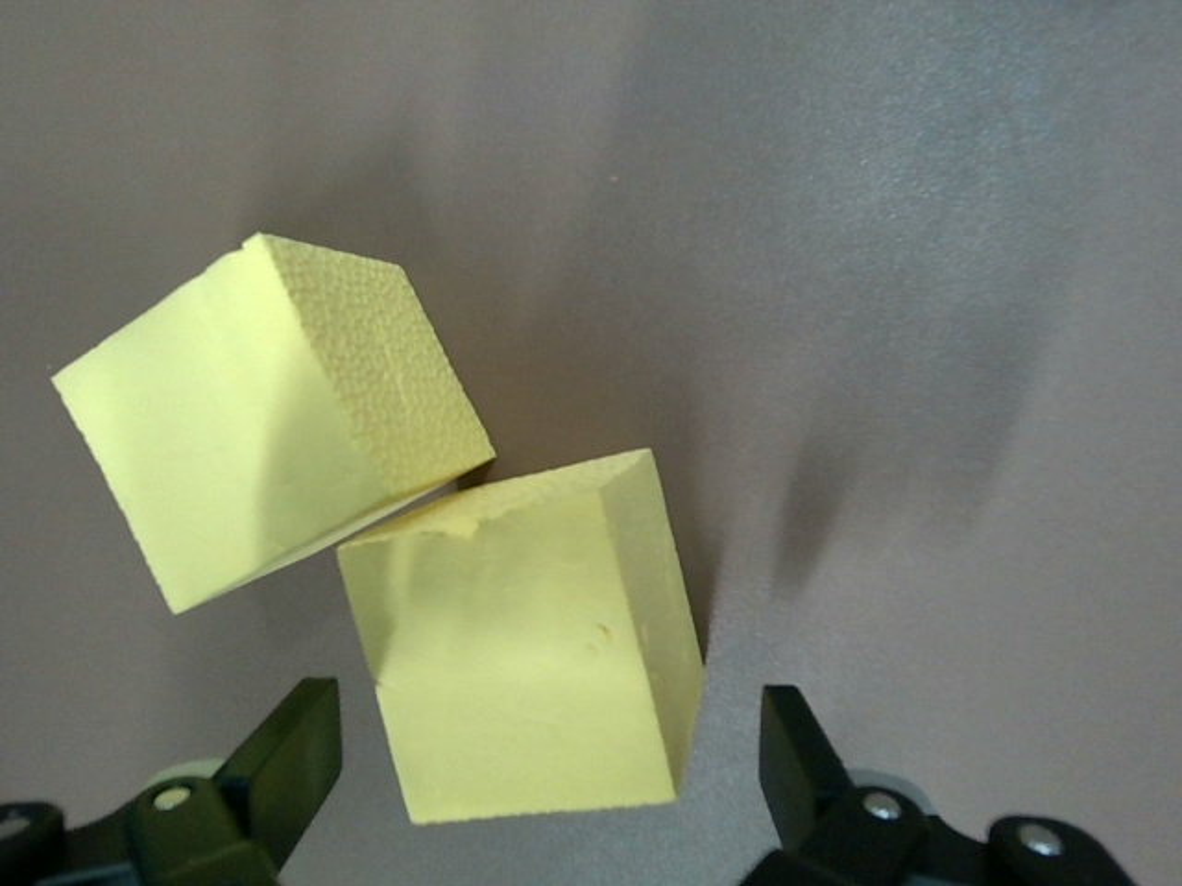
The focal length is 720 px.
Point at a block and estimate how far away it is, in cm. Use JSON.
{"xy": [281, 405], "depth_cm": 14.5}
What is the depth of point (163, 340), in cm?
15.0
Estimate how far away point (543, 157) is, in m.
0.187
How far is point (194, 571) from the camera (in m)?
0.156
